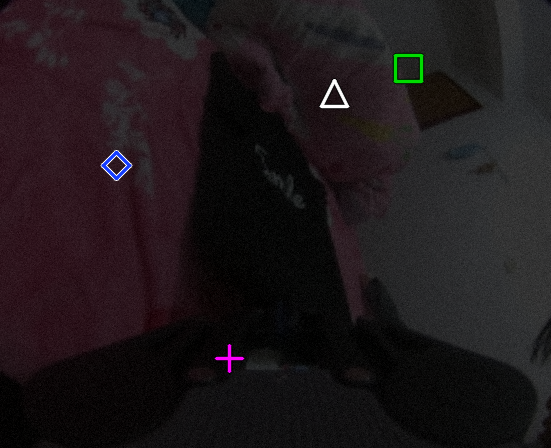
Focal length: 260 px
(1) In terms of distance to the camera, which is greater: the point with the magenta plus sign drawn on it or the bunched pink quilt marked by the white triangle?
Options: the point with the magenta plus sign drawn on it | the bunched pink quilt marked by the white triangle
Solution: the bunched pink quilt marked by the white triangle
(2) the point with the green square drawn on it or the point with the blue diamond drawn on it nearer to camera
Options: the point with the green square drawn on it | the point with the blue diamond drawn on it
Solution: the point with the blue diamond drawn on it
